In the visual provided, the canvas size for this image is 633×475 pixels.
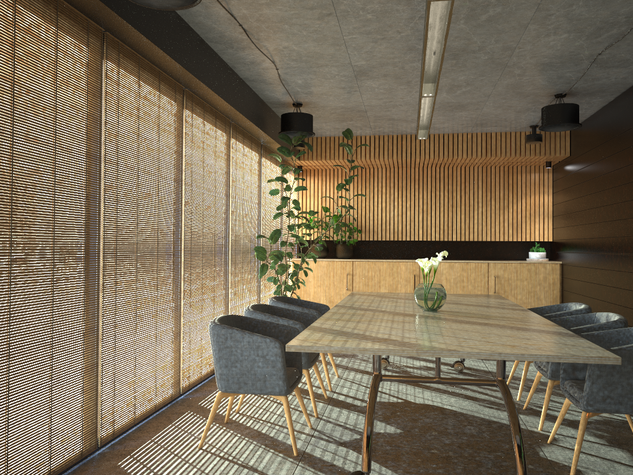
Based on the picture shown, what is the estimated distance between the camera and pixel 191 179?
18.5 feet

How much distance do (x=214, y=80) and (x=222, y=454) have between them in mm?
3577

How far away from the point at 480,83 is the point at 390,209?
14.4ft

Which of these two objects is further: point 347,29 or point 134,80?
point 347,29

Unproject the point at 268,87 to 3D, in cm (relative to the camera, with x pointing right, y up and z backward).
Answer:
(-60, 188, -687)

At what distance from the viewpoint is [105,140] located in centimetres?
402

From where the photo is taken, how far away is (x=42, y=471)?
3.36 m

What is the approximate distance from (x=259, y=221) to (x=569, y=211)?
5.24m

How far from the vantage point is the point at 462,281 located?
9.98 m

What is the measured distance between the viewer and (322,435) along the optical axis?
14.3 ft

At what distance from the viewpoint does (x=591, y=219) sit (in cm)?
812

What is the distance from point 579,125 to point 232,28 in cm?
455

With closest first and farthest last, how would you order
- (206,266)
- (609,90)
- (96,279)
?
1. (96,279)
2. (206,266)
3. (609,90)

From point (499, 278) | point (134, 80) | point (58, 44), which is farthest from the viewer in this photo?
point (499, 278)

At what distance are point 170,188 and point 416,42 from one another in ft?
9.04

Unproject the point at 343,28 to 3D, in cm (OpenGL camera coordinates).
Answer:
(25, 191, -501)

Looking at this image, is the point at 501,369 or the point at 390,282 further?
the point at 390,282

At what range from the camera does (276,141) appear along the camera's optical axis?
27.1 ft

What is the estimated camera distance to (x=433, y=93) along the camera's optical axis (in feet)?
16.1

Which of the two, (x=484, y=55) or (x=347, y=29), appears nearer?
(x=347, y=29)

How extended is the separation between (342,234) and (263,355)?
711cm

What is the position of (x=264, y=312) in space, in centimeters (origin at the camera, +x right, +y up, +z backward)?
(-52, -74, -542)

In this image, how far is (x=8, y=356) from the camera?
306cm
